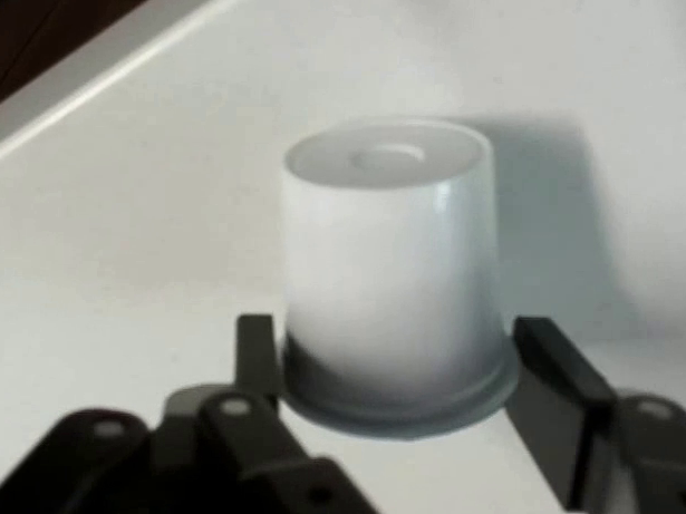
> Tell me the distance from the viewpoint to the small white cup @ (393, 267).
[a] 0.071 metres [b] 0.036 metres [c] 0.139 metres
c
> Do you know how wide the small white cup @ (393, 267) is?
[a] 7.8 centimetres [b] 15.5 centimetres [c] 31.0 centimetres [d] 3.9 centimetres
d
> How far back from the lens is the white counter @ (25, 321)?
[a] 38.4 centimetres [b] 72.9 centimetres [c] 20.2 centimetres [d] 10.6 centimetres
c
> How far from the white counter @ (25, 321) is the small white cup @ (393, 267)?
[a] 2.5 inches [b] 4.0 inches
b
